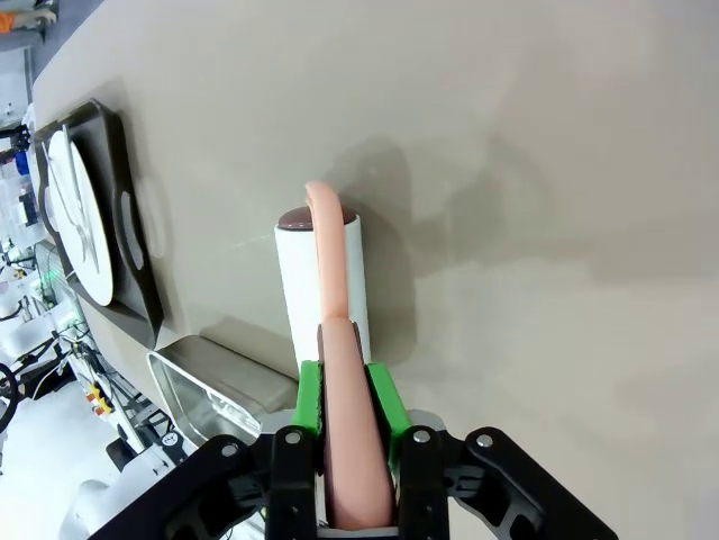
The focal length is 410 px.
range the roller @ (305,293) to the table @ (539,169): 120 mm
the table @ (539,169) depth estimate: 154 mm
measured depth of the roller @ (305,293): 192 mm
deeper object, pixel (190,77) vs pixel (480,484): Pixel (190,77)
sensor-to-pixel (290,372) distance: 322 mm
pixel (442,21) / pixel (290,372) distance: 271 mm
